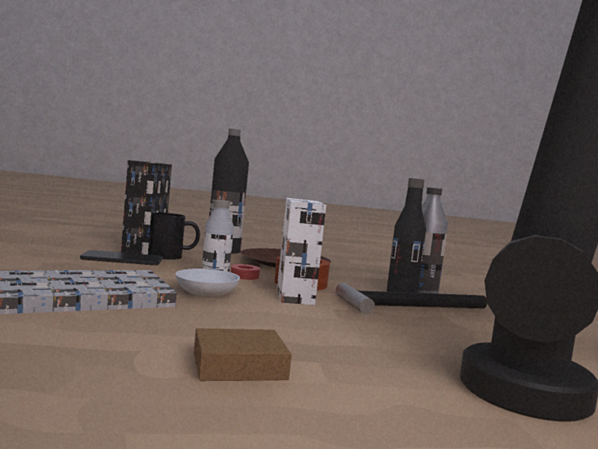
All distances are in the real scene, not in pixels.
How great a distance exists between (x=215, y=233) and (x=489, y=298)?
535mm

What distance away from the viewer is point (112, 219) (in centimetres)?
169.6

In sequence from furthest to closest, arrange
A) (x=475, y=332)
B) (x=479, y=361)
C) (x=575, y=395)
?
(x=475, y=332) > (x=479, y=361) > (x=575, y=395)

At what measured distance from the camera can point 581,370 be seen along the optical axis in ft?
1.81

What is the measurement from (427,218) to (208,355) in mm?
612

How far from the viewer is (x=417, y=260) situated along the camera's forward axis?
3.120ft

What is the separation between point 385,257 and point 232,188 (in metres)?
0.52

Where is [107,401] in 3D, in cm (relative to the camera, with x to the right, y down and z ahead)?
(-16.8, 15.4, 44.1)

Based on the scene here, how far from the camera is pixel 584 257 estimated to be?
48.3 cm

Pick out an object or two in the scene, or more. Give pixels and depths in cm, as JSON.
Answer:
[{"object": "box", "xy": [143, 203], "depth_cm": 111.4}, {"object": "hammer", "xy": [406, 299], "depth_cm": 89.7}, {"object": "bottle", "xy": [218, 238], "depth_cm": 92.4}, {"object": "phone", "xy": [121, 257], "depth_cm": 103.2}]

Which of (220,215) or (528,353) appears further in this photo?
(220,215)

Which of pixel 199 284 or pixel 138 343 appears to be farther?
pixel 199 284

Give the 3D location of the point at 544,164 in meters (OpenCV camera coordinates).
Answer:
(0.254, -0.062, 0.523)

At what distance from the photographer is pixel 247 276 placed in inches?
39.04

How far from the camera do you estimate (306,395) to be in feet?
1.63

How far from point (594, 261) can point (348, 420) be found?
1934 millimetres

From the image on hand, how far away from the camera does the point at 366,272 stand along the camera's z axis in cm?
121.2

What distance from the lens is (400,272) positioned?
0.95 m
